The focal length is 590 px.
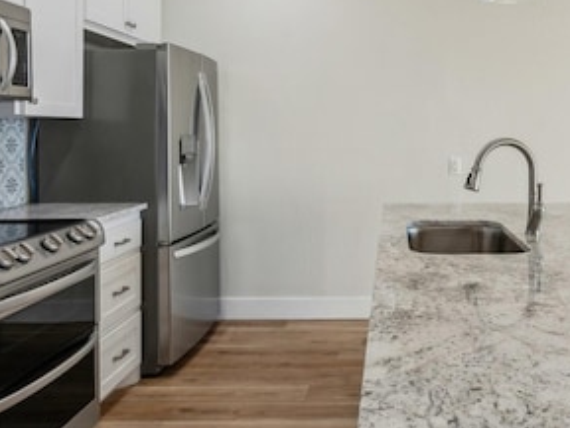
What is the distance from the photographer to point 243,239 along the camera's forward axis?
13.4 feet

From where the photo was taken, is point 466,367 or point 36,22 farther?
point 36,22

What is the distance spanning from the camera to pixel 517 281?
1.35 meters

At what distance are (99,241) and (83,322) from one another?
31 centimetres

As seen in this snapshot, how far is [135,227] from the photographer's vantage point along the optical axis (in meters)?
3.10

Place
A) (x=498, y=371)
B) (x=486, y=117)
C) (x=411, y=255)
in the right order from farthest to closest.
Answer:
(x=486, y=117) > (x=411, y=255) > (x=498, y=371)

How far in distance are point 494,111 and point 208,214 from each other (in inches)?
74.4

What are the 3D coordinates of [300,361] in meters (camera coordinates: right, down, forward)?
(0.11, 0.78, 3.37)

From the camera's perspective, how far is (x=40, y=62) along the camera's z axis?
2721 millimetres

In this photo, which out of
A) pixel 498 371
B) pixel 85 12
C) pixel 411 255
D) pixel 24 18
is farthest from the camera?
pixel 85 12

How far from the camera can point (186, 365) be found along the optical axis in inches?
137

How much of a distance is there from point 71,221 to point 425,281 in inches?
63.5

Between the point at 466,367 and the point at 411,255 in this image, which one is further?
the point at 411,255

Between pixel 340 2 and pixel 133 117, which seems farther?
pixel 340 2

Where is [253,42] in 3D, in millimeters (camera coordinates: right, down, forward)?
(-191, -1127, 3893)

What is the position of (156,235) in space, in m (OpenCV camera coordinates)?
(-0.61, 0.09, 3.19)

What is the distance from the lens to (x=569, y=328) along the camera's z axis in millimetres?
1003

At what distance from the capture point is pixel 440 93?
146 inches

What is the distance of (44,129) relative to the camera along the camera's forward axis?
3.26m

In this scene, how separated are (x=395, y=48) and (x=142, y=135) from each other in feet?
5.47

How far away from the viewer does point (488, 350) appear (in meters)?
0.93

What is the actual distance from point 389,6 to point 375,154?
0.98 metres

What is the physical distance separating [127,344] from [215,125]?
1.29 meters
